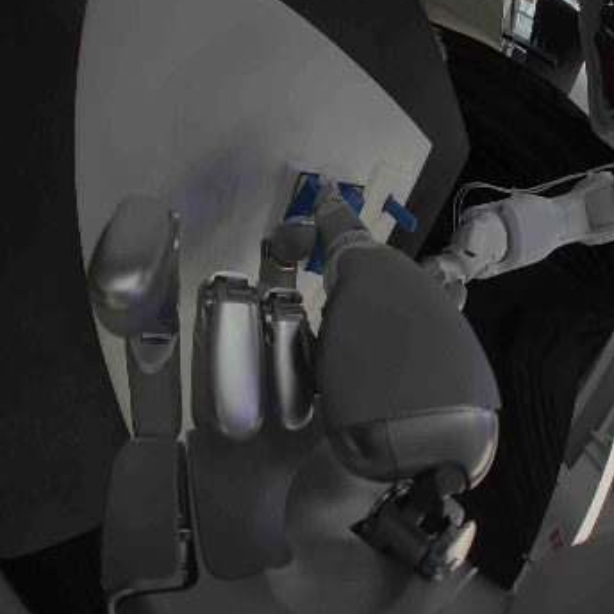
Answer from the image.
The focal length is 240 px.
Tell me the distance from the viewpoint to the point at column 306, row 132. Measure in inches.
5.6 in
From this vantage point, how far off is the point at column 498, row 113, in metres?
0.890 m
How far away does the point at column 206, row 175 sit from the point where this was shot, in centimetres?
11.2 cm
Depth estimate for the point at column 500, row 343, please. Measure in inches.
37.6 in
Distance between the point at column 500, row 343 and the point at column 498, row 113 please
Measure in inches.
39.6 in
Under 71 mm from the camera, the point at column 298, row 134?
no
